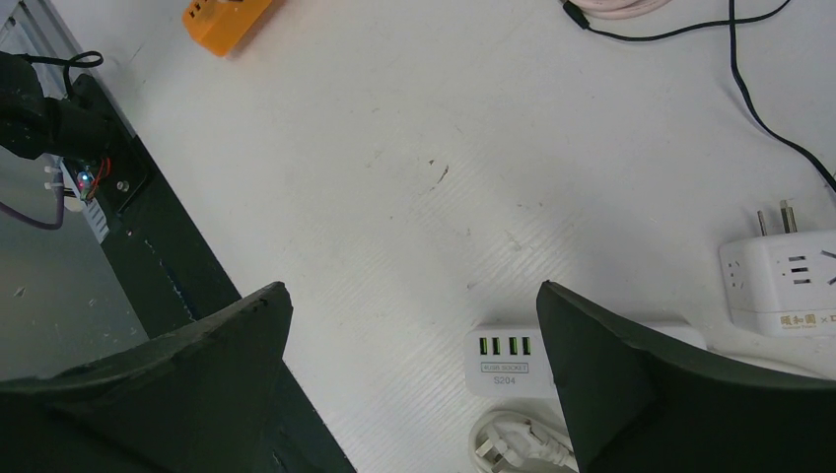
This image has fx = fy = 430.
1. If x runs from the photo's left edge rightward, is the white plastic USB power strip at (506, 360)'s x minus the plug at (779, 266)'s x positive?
No.
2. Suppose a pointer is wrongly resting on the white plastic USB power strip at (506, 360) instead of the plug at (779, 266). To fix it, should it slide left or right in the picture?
Right.
